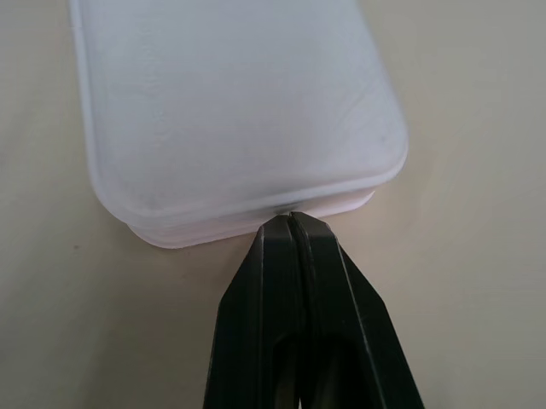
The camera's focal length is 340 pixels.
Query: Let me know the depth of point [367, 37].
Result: about 0.110 metres
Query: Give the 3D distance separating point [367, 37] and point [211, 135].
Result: about 0.063 metres
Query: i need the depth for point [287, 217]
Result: about 0.081 metres
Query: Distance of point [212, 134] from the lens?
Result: about 0.091 metres
